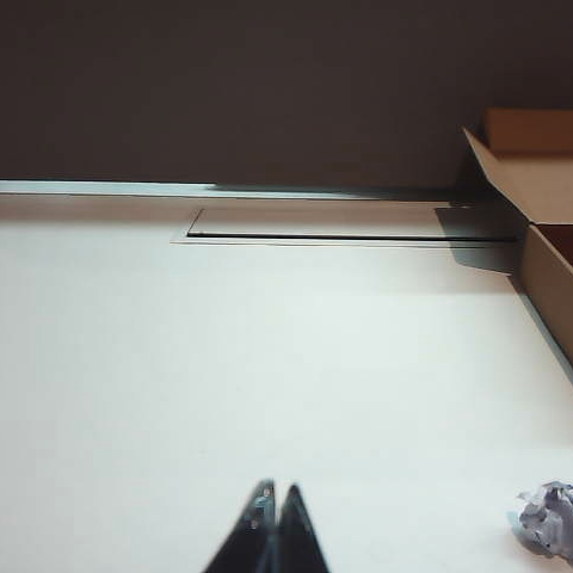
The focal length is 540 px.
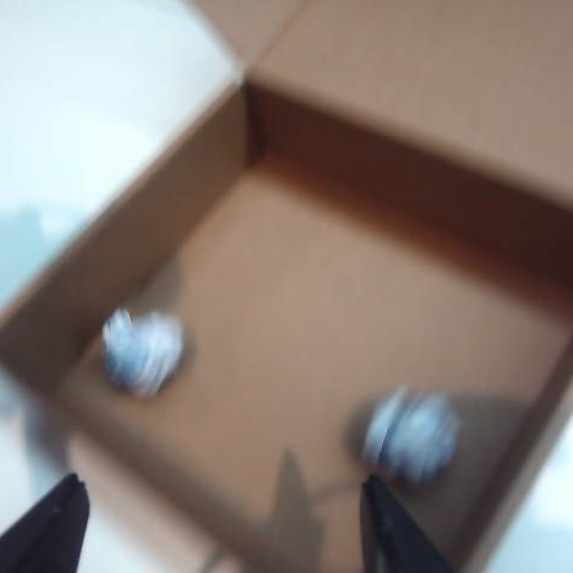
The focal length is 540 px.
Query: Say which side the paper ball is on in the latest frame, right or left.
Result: left
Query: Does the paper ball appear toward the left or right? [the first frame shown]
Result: right
